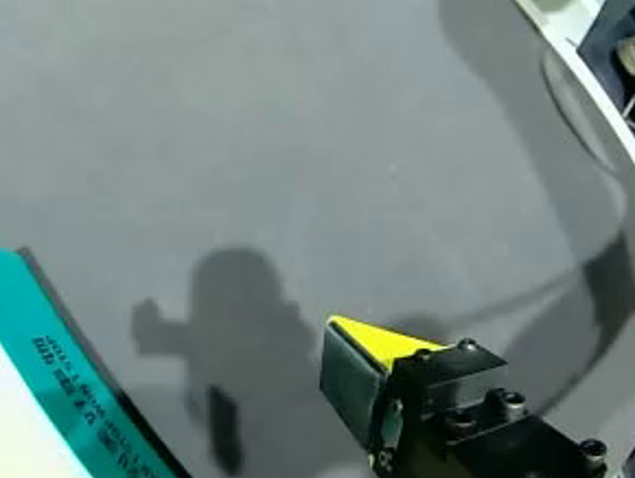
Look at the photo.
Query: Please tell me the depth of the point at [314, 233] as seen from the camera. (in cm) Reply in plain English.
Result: From where the picture was taken, the point at [314, 233] is about 39.1 centimetres away.
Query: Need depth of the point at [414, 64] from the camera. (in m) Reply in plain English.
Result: In this image, the depth of the point at [414, 64] is roughly 0.444 metres.
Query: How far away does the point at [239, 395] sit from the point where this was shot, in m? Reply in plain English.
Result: Along the camera's viewing axis, the point at [239, 395] is 0.358 metres out.
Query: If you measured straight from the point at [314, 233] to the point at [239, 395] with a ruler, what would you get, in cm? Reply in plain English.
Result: The distance from the point at [314, 233] to the point at [239, 395] is 14.6 centimetres.
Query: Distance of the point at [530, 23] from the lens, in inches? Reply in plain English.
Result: The point at [530, 23] appears at a camera distance of 19.8 inches.
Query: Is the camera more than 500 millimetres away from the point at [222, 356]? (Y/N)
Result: N.
